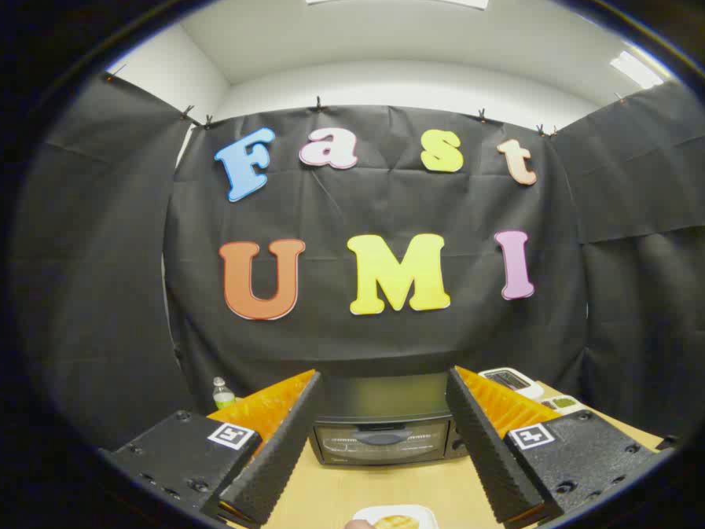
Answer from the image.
If I'm looking through this camera, how far away is the small pale box at column 561, row 403? (in m)
=> 0.415
Report the depth value at the spot at column 381, row 311. (in m)
=> 0.810
Camera-to-small green-capped bottle at column 222, row 394 range? (in m)
=> 0.504
Please report the distance between the lens and the spot at column 390, row 411. (in m)
=> 0.410
